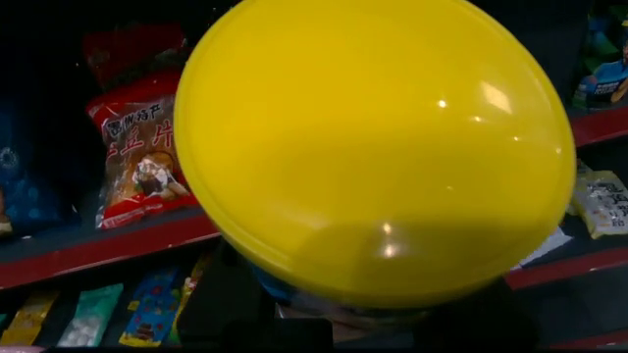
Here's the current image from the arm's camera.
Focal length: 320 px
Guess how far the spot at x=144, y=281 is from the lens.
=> 35.8 inches
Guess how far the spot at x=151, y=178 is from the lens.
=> 19.9 inches
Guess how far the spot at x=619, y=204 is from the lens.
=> 29.8 inches
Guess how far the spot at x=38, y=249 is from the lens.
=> 21.3 inches
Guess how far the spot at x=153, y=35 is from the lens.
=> 23.5 inches
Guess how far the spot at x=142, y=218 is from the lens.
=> 20.3 inches
